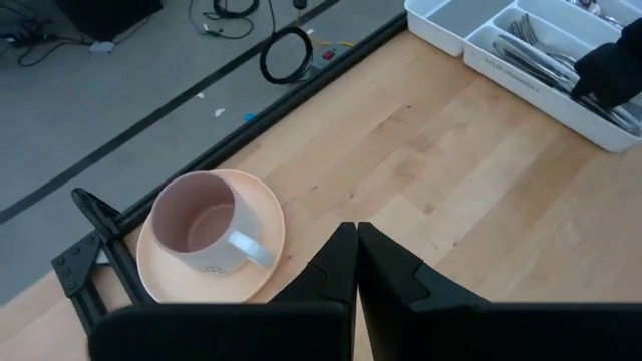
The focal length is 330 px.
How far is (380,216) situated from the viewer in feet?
1.356

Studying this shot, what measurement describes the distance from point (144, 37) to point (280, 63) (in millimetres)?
1007

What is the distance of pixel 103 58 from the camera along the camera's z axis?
2016 millimetres

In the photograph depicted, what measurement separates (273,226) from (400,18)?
0.416m

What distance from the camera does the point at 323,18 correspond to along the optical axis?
77.40 inches

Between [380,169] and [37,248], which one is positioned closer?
[380,169]

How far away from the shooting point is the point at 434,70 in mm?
518

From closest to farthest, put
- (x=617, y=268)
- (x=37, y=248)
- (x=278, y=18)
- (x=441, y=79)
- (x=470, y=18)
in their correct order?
(x=617, y=268) → (x=441, y=79) → (x=470, y=18) → (x=37, y=248) → (x=278, y=18)

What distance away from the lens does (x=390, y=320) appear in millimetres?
67

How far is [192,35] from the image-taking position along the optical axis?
6.635ft

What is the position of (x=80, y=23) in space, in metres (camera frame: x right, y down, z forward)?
(-1.495, -0.988, 1.982)

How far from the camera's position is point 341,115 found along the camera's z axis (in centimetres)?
49.3

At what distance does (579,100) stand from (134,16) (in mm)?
2539

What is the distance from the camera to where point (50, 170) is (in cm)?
164.7

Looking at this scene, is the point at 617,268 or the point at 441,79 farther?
the point at 441,79

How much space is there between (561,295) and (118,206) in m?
1.665

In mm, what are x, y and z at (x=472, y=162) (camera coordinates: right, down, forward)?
(201, -28, 435)
